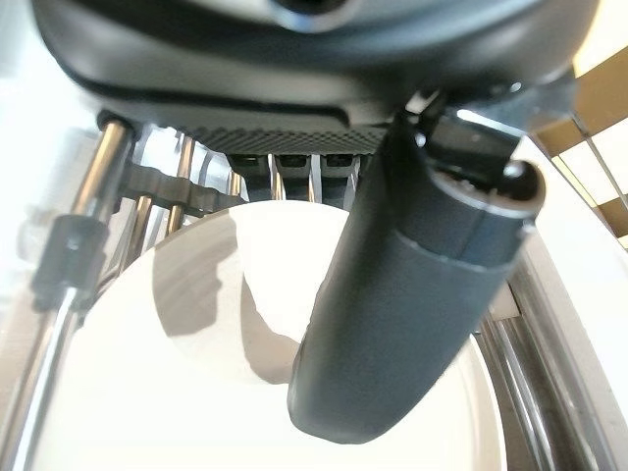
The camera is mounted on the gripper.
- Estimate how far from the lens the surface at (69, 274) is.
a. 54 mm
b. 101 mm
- b. 101 mm
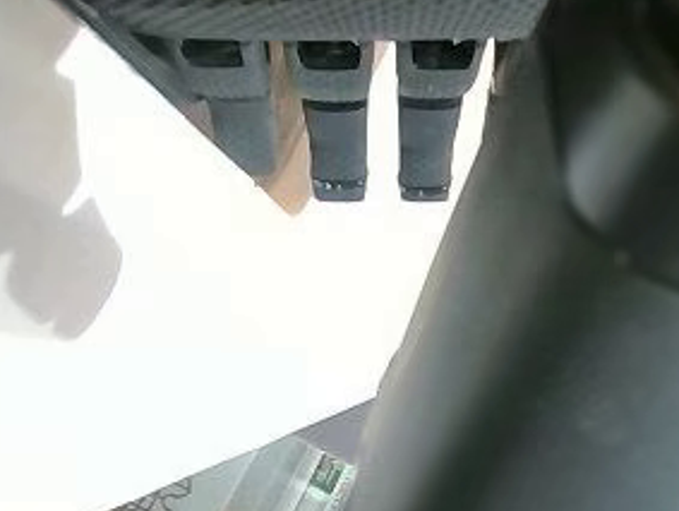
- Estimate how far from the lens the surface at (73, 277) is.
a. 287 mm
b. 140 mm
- b. 140 mm
